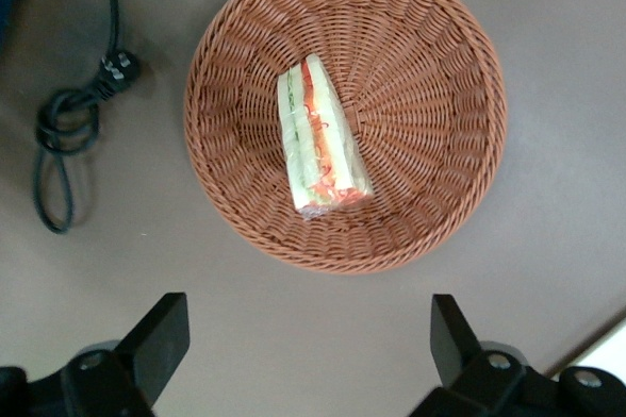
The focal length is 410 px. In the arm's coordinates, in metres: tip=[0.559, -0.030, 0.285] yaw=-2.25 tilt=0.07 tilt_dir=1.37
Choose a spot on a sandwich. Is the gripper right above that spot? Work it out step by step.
Sandwich: at (319, 138)
Spot straight below the gripper: (338, 196)
Offset right in the picture ≈ -0.016 m
Offset up in the picture ≈ 0.041 m
Picture right, in the arm's axes = (cos(yaw), sin(yaw)) = (cos(-2.25), sin(-2.25)) = (-0.628, -0.778)
Picture up, in the arm's axes = (-sin(yaw), cos(yaw)) = (0.778, -0.628)
Move = offset right × picture right + offset up × picture up = -0.016 × (-0.628, -0.778) + 0.041 × (0.778, -0.628) = (0.042, -0.013) m
New position = tip + move = (0.559, -0.030) + (0.042, -0.013) = (0.601, -0.043) m
Distance to move = √(0.042² + (-0.013)²) = 0.044 m
Lined up (within 0.02 m)? 0.044 ≥ 0.02, so no
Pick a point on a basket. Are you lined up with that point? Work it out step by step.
Basket: at (446, 45)
Spot straight below the gripper: (338, 196)
Offset right in the picture ≈ 0.094 m
Offset up in the picture ≈ 0.119 m
Picture right, in the arm's axes = (cos(yaw), sin(yaw)) = (cos(-2.25), sin(-2.25)) = (-0.628, -0.778)
Picture up, in the arm's axes = (-sin(yaw), cos(yaw)) = (0.778, -0.628)
Move = offset right × picture right + offset up × picture up = 0.094 × (-0.628, -0.778) + 0.119 × (0.778, -0.628) = (0.034, -0.148) m
New position = tip + move = (0.559, -0.030) + (0.034, -0.148) = (0.593, -0.178) m
Distance to move = √(0.034² + (-0.148)²) = 0.152 m
Lined up (within 0.02 m)? 0.152 ≥ 0.02, so no
